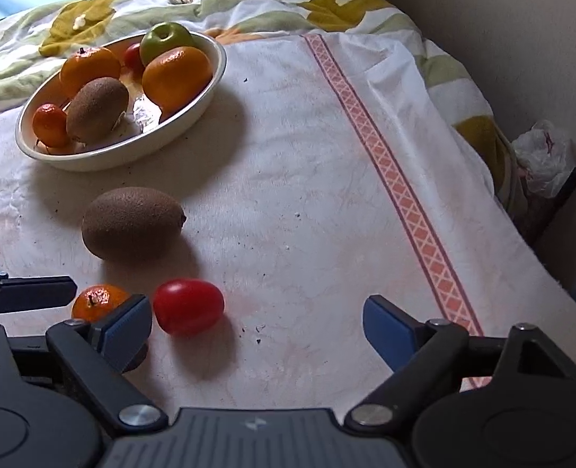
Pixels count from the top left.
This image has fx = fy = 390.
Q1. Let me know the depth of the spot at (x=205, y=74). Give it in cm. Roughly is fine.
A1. approx. 28 centimetres

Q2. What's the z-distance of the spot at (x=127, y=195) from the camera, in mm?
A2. approx. 218 millimetres

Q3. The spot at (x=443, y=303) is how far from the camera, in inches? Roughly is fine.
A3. approx. 8 inches

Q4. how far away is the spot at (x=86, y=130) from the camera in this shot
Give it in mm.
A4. approx. 272 millimetres

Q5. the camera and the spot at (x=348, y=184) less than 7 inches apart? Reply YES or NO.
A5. NO

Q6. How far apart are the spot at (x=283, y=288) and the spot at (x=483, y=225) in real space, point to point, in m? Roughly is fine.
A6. approx. 0.11 metres

